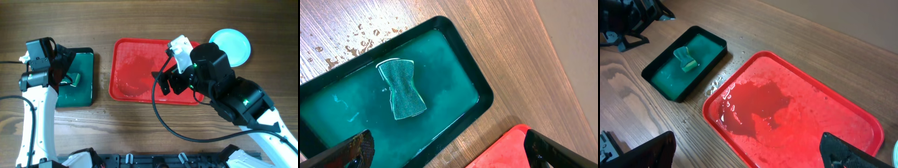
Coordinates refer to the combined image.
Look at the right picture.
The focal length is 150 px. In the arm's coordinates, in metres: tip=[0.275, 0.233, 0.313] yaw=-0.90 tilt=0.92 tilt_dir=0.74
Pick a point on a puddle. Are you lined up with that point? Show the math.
Puddle: pixel (753, 105)
Spot straight below the gripper: (760, 157)
Error right in the picture ≈ -0.015 m
Error up in the picture ≈ 0.136 m
Picture right, in the arm's axes = (cos(yaw), sin(yaw)) = (cos(-0.90), sin(-0.90)) = (0.622, -0.783)
Picture up, in the arm's axes = (-sin(yaw), cos(yaw)) = (0.783, 0.622)
Move = error right × picture right + error up × picture up = -0.015 × (0.622, -0.783) + 0.136 × (0.783, 0.622) = (0.097, 0.096) m
Target = tip + move = (0.275, 0.233) + (0.097, 0.096) = (0.372, 0.329) m
Distance to move = √(0.097² + 0.096²) = 0.136 m
Lined up (within 0.02 m)? 0.136 ≥ 0.02, so no
